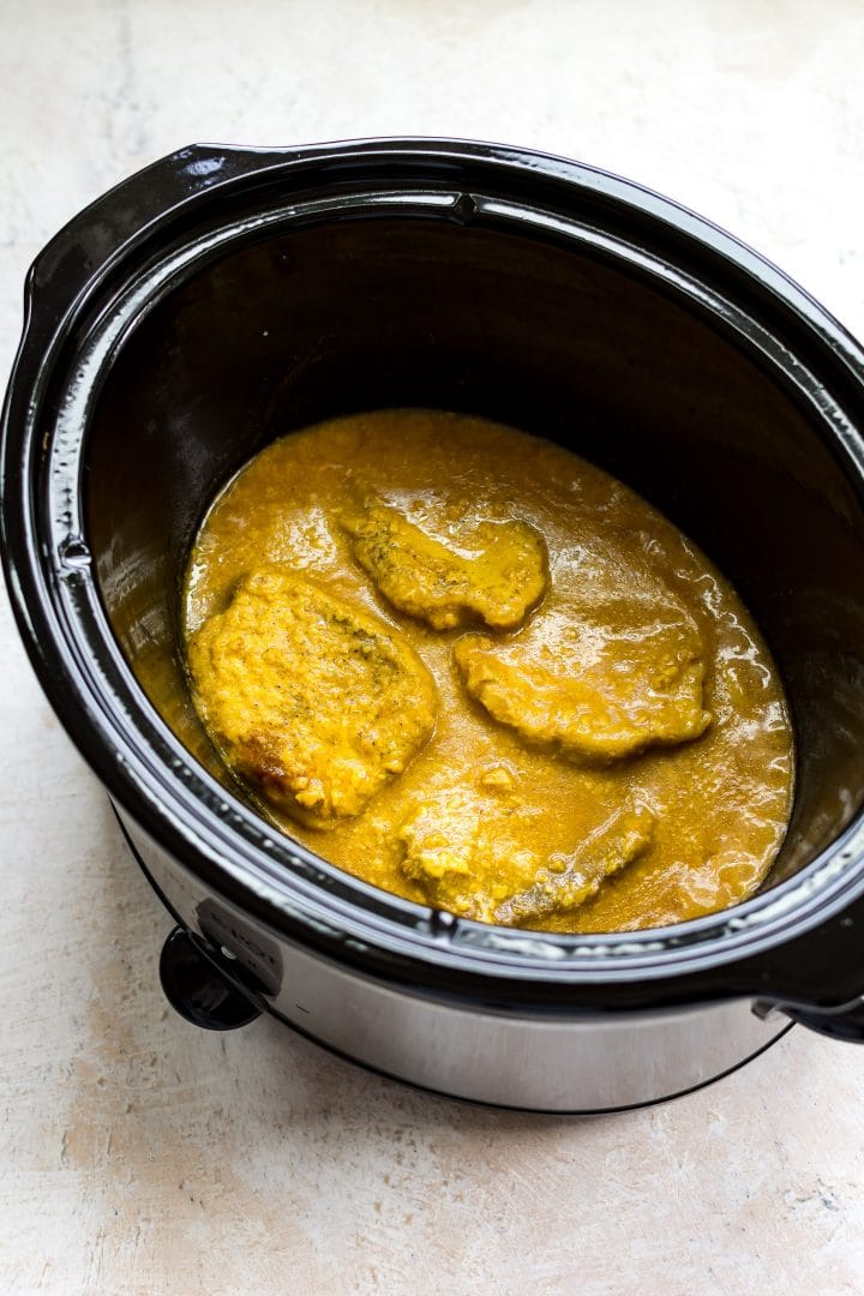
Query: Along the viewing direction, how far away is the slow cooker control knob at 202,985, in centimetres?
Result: 89.7 cm.
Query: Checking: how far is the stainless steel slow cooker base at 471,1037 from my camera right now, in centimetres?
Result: 79.6 cm.
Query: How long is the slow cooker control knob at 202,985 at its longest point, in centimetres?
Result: 4.9 cm.
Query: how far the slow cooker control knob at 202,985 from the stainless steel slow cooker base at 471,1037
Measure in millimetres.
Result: 153 mm.
